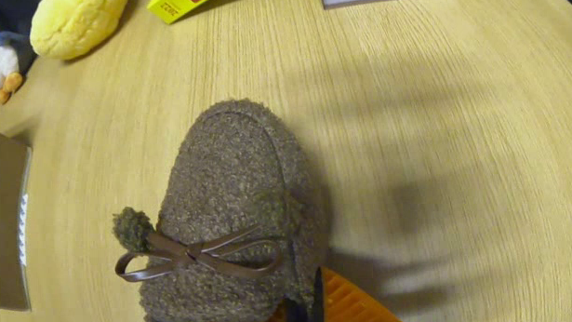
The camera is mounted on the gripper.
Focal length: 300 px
i need the depth for the yellow bun-shaped toy at (x=78, y=13)
Tell me briefly.
=> 295 mm, roughly.
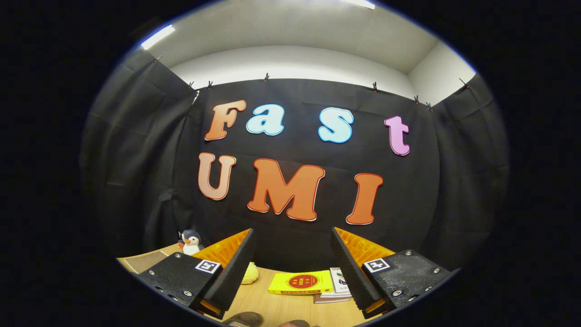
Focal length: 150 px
i need the depth for the penguin plush at (x=191, y=242)
Tell me briefly.
=> 531 mm, roughly.
